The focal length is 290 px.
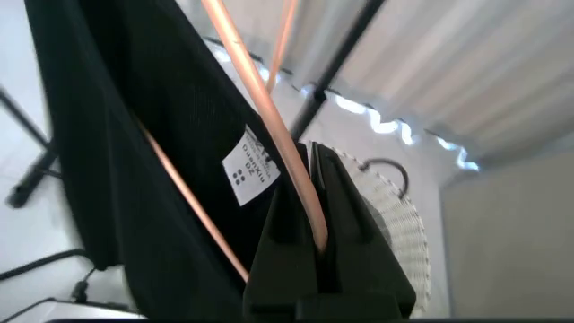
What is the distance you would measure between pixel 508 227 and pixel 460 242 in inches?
8.28

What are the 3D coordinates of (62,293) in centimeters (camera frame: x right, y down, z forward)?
(-66.7, 39.6, 86.3)

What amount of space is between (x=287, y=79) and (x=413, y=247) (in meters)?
0.98

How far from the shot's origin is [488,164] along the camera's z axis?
5.028 ft

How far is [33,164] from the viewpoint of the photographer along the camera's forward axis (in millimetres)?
981

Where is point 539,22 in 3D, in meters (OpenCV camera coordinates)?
(0.857, -0.467, 0.965)

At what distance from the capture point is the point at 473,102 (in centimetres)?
132.8

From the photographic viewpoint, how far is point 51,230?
919 mm

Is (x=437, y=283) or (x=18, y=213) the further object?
(x=437, y=283)

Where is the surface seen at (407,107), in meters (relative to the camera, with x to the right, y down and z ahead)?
(0.612, -0.272, 1.445)

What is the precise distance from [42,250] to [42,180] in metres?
0.23

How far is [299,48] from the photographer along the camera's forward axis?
1.32 m

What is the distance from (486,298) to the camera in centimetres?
110.2

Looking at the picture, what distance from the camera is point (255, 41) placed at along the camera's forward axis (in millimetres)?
1398

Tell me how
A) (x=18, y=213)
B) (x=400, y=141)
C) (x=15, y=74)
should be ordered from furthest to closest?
(x=400, y=141) → (x=15, y=74) → (x=18, y=213)

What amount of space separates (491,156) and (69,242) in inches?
74.98

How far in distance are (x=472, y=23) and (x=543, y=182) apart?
64.3cm

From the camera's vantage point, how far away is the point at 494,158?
59.46 inches

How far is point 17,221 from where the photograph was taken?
0.90 m

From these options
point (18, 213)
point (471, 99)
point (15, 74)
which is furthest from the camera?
point (471, 99)

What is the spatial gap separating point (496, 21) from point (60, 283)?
166.2 cm

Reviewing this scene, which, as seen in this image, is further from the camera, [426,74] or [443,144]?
[443,144]

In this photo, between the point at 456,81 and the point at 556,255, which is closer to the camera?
the point at 556,255
